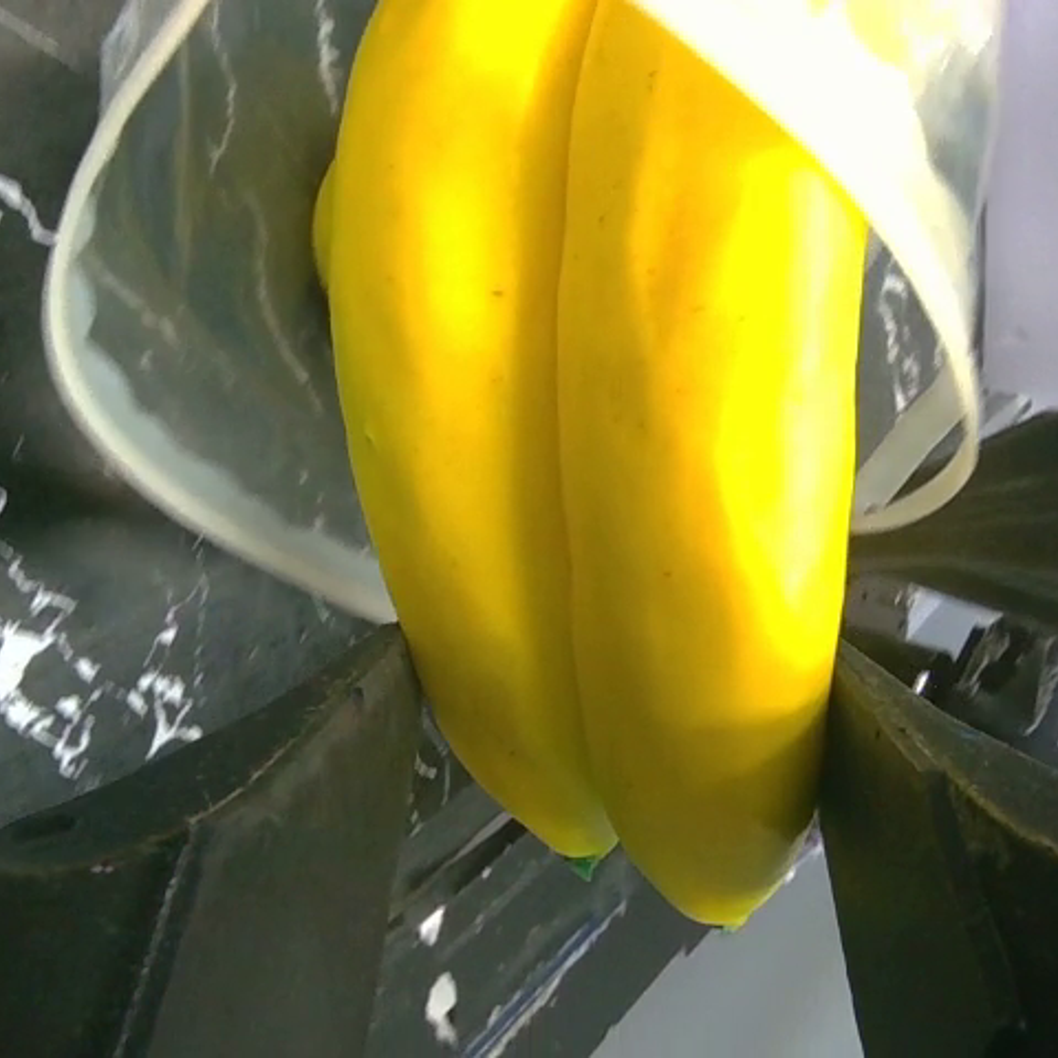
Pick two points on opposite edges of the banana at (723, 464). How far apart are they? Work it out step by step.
Real size ≈ 3.3 cm
Endpoints: (563, 457), (851, 471)
Apparent size = √((851 − 563)² + (471 − 457)²) = 288 px
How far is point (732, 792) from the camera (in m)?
0.12
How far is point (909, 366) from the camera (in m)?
0.50
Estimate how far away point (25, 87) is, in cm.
17.5
